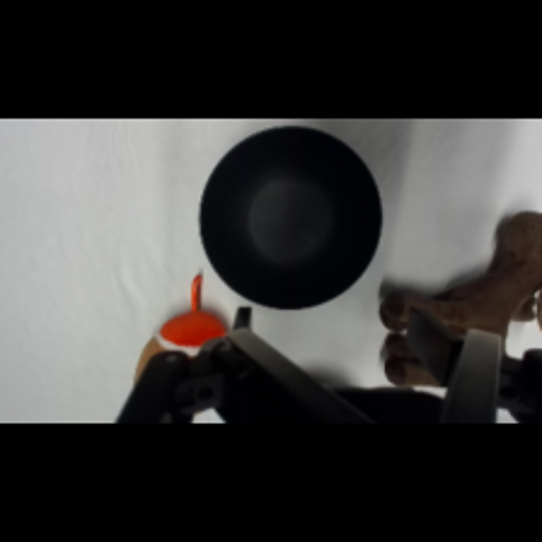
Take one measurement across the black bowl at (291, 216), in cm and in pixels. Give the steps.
Actual span ≈ 17.5 cm
Opposite edges: (202, 218), (381, 218)
Apparent span = 381 - 202 = 179 px
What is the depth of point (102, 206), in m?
0.354
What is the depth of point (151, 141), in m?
0.334
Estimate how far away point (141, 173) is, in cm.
34.2
